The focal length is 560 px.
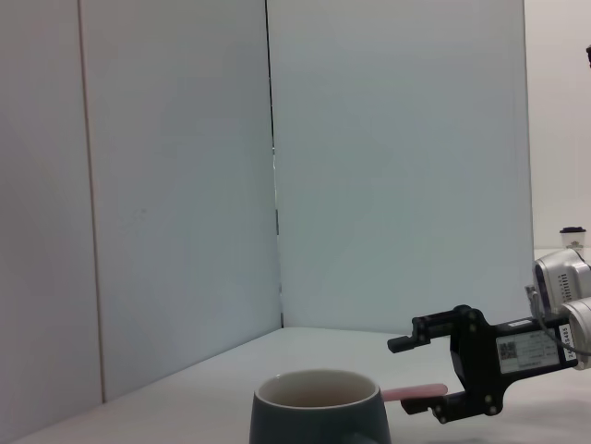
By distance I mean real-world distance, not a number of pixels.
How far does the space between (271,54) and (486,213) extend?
0.437 metres

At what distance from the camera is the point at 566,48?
2356 mm

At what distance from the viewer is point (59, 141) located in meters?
0.586

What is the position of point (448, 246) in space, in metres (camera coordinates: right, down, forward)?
(0.231, 0.032, 0.821)

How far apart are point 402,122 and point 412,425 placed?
18.71 inches

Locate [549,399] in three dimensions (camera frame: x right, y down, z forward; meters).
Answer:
(0.254, 0.170, 0.554)

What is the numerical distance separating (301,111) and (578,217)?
186.8 centimetres

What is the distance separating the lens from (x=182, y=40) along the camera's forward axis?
29.96 inches

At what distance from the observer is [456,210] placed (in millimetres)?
812

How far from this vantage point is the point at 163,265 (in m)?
0.715

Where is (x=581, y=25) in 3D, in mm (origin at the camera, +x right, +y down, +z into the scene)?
(1196, -816, 2324)

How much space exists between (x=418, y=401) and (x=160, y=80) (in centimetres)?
49.7

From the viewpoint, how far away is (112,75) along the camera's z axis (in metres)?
0.651

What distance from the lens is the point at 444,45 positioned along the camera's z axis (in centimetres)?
80.4

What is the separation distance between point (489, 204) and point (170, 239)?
440 mm

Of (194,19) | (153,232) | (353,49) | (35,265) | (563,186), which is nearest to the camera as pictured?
(35,265)

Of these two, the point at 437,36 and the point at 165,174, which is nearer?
the point at 165,174

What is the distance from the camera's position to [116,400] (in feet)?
2.081

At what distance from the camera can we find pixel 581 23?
2.323 meters

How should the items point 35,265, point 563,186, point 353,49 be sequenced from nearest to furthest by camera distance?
point 35,265 < point 353,49 < point 563,186

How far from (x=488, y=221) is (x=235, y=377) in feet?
1.335

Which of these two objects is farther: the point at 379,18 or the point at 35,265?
the point at 379,18

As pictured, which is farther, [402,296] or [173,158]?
[402,296]
